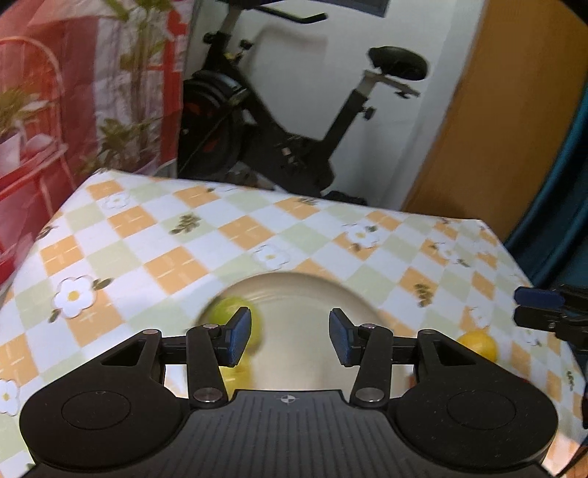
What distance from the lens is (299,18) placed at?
83.1 centimetres

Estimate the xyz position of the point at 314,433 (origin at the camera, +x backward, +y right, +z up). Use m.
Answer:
(-0.046, 0.005, -0.037)

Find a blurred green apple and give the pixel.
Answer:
(224,311)

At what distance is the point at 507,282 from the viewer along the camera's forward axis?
1.343ft

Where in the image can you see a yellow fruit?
(478, 346)

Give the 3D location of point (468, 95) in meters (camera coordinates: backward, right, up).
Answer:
(-0.432, 0.390, 0.334)

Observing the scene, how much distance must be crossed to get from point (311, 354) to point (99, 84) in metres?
0.83

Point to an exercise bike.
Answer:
(300, 160)

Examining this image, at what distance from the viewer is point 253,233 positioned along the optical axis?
0.36 m

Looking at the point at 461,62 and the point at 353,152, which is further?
the point at 353,152

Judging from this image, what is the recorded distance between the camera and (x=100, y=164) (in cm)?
67.5

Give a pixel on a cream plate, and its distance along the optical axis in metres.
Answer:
[294,294], 0.279 metres

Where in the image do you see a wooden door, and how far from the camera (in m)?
(496, 129), 0.445 m

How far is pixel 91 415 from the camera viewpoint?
4.1 cm

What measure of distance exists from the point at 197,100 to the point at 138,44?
0.40 metres

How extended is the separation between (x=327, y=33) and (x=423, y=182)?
32.23 inches

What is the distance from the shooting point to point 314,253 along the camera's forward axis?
354 mm

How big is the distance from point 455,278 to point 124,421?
0.45 meters

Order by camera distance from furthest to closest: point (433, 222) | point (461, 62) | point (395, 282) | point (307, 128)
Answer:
point (307, 128)
point (461, 62)
point (433, 222)
point (395, 282)

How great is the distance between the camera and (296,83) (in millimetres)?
1073

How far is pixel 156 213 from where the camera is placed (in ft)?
1.13
